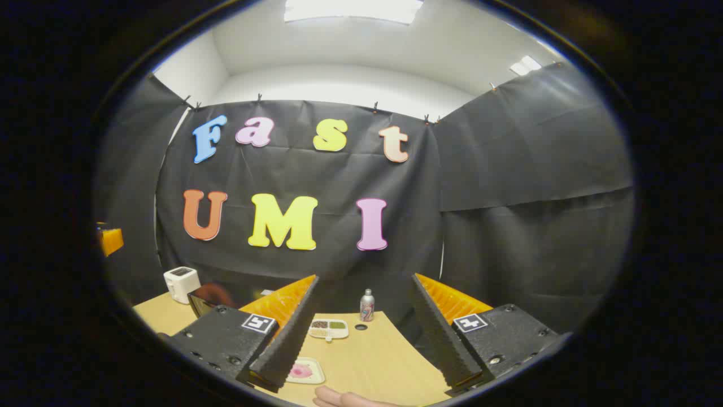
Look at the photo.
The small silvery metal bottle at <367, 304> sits 27 inches from the camera.
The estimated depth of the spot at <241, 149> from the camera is 31 inches.
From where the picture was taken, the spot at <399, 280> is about 38 inches away.
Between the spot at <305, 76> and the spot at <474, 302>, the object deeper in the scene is the spot at <305, 76>.
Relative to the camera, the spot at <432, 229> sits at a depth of 40 inches.
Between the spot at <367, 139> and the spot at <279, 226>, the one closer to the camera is the spot at <279, 226>.
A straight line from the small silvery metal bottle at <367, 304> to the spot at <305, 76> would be 77 inches long.
